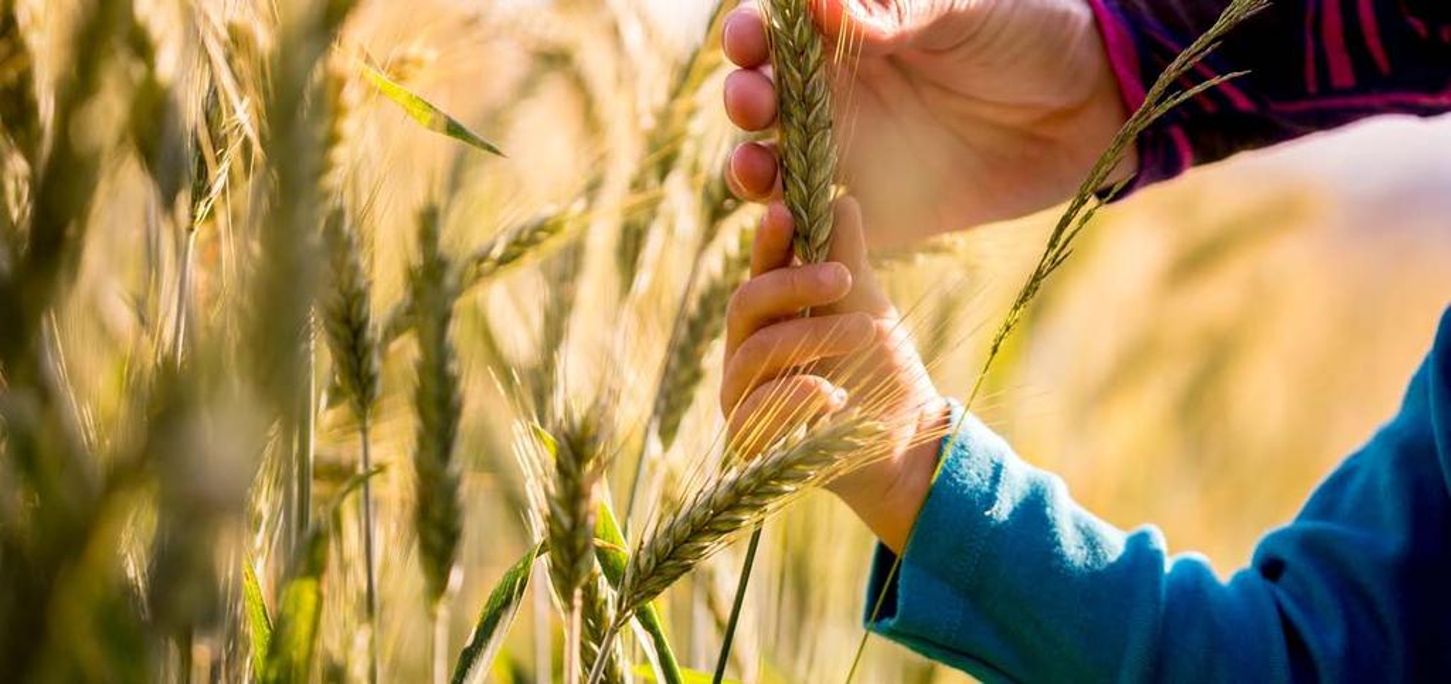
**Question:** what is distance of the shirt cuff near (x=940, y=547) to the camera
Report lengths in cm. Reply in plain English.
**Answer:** From the lens, the shirt cuff near (x=940, y=547) is about 62.1 cm away.

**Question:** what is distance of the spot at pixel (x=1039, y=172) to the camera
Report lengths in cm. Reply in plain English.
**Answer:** From the lens, the spot at pixel (x=1039, y=172) is about 68.2 cm away.

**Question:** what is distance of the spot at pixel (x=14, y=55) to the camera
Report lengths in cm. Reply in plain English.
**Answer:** From the lens, the spot at pixel (x=14, y=55) is about 44.8 cm away.

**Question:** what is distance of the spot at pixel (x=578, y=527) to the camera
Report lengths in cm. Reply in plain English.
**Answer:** From the lens, the spot at pixel (x=578, y=527) is about 44.2 cm away.

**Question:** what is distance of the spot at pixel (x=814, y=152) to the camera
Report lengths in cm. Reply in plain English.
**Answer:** From the lens, the spot at pixel (x=814, y=152) is about 47.8 cm away.

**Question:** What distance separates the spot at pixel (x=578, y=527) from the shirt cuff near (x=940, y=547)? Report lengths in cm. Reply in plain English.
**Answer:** Taking depth into account, the spot at pixel (x=578, y=527) and the shirt cuff near (x=940, y=547) are 20.2 cm apart.

